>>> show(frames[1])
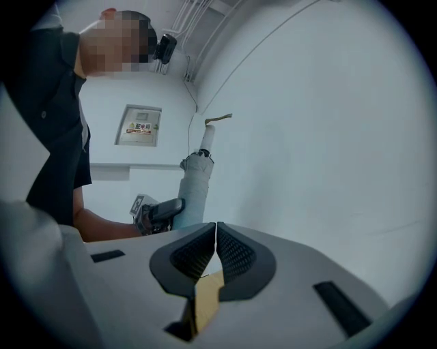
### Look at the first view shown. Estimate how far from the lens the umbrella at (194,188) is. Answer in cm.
21.2

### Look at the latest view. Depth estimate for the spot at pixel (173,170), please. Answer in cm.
109.0

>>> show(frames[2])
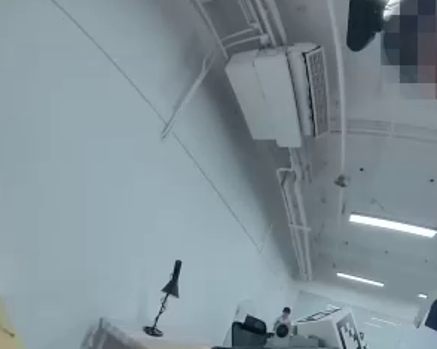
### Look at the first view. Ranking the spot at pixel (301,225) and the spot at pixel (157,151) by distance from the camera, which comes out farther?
spot at pixel (157,151)

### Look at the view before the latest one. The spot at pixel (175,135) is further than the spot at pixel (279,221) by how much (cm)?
71.7

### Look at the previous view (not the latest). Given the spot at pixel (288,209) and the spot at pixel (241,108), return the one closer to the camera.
spot at pixel (288,209)

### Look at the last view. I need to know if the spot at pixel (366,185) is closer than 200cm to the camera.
No

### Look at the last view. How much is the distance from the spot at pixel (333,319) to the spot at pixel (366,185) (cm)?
408.8

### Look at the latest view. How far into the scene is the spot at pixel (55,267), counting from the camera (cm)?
94.7

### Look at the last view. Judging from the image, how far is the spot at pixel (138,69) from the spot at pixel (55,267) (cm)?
133.0

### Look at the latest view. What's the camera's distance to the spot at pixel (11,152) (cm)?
84.2

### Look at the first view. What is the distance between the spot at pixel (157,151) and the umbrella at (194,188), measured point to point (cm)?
102.9

